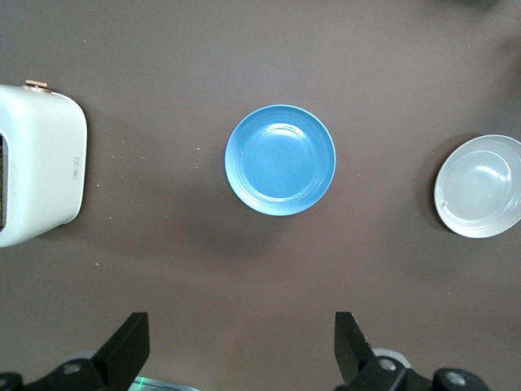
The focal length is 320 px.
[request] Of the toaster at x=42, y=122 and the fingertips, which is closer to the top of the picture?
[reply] The toaster at x=42, y=122
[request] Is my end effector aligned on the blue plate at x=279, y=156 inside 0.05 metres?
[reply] No
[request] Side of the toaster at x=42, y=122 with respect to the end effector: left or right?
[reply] Left
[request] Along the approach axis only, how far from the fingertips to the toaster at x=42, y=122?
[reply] 0.283 metres
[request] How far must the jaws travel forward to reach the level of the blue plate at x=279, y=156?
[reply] 0.427 metres
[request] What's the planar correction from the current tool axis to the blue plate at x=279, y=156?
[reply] 0.039 metres to the right, then 0.102 metres up
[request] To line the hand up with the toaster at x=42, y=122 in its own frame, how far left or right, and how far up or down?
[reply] 0.297 metres to the left, then 0.144 metres up
